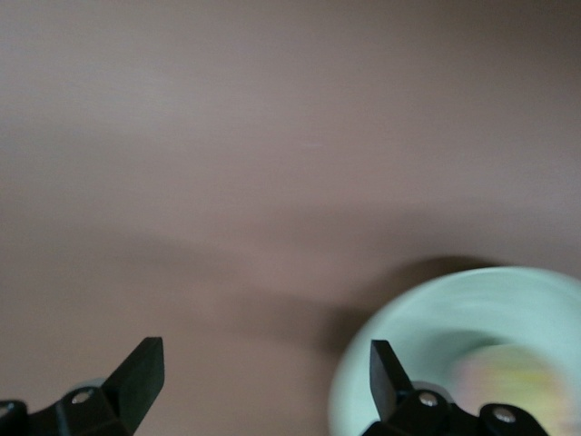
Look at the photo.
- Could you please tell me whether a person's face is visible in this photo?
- No, there isn't one.
- Estimate the distance between the camera and the plate located at column 427, row 327.
- 26.9cm
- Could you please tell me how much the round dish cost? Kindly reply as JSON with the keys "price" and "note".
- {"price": null, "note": "The photo can't show what the dish cost."}
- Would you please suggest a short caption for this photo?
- Black gripper jaws near a mint-green dish
- In three-dimensional space, how far apart are the plate located at column 427, row 327 and the point located at column 503, row 378?
- 7.4cm
- If I'm looking through this camera, how far away is the spot at column 260, row 120?
- 26.1cm
- How much distance separates the camera from the point located at column 503, row 378?
- 27.2cm
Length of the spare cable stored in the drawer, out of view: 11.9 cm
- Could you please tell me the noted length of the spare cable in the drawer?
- The spare cable is noted as 11.9 cm long.
